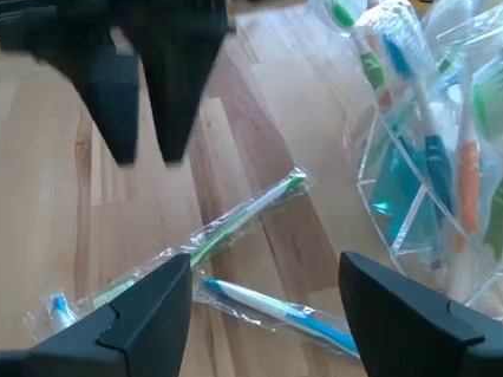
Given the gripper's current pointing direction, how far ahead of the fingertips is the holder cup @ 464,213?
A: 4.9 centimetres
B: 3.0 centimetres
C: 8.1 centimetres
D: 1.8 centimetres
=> C
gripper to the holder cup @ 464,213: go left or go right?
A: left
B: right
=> B
